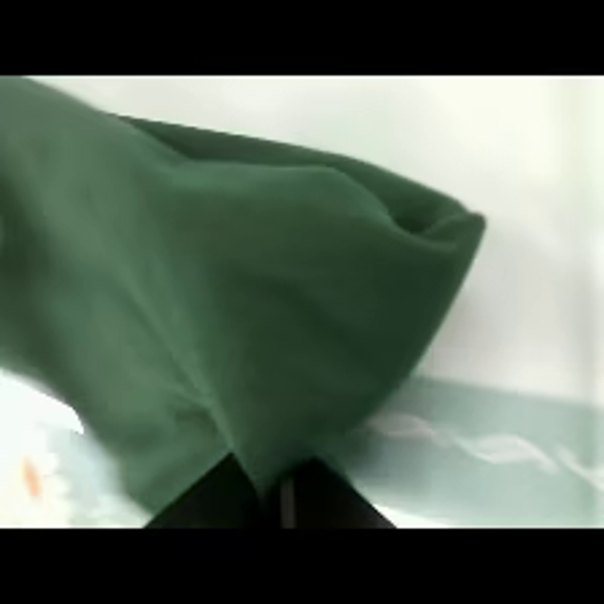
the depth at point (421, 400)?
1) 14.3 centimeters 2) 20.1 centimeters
2)
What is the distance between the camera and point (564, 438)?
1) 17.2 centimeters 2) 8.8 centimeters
1)
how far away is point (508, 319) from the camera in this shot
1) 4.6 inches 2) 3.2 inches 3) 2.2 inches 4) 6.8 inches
4)
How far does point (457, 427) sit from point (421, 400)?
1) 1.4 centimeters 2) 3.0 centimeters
1)
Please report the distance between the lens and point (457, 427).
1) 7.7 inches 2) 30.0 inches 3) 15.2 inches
1)
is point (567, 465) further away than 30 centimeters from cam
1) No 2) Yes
1)
